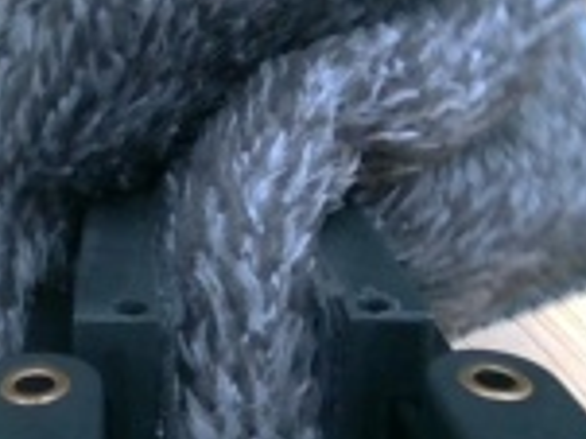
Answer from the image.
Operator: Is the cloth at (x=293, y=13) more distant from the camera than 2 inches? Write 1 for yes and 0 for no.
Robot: 1
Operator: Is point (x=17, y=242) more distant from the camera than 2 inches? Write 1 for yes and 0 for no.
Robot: 1
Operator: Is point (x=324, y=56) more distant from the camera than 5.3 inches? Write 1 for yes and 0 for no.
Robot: 0
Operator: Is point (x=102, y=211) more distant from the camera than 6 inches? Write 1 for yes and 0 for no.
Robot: 0
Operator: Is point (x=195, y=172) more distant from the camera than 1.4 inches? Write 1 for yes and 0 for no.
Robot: 1
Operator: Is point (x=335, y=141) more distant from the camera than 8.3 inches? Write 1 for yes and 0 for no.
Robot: 0
